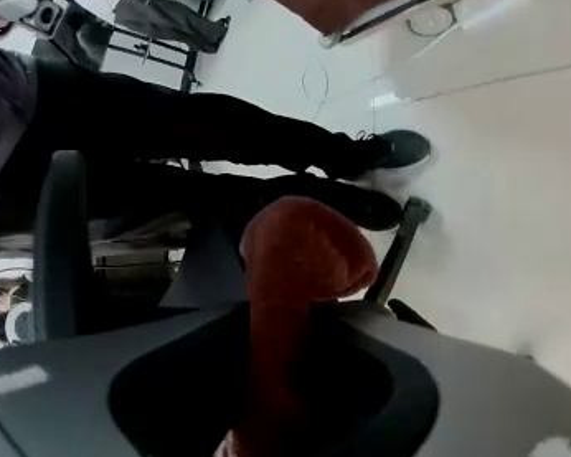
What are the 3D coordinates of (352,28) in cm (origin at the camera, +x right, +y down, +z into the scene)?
(17.9, -50.4, 49.7)

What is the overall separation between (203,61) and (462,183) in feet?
8.666

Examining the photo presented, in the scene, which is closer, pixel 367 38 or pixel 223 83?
pixel 367 38

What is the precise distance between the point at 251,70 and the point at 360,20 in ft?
3.401

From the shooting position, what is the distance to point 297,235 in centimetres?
10.7

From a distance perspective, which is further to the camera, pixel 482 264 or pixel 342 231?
pixel 482 264

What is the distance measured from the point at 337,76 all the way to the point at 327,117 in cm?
16.4

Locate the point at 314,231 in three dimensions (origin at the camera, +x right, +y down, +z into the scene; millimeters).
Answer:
(13, 2, 109)

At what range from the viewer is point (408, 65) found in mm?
579

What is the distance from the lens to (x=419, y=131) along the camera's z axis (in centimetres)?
58.7

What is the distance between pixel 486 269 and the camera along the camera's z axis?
1.616 ft

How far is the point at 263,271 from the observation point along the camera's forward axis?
4.16 inches

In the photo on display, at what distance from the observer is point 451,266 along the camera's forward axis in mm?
557

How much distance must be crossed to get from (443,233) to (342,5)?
612 millimetres

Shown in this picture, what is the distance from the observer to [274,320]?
0.333 ft

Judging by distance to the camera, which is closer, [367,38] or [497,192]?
[497,192]

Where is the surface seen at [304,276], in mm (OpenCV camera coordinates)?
(8, 20, 105)

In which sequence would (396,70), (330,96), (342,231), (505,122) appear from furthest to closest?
(330,96)
(396,70)
(505,122)
(342,231)

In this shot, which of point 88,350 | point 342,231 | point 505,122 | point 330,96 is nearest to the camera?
point 88,350

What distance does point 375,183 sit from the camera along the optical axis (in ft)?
2.352

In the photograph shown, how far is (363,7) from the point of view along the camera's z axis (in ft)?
1.424

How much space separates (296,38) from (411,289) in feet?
3.830

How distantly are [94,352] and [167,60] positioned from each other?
3.059 metres
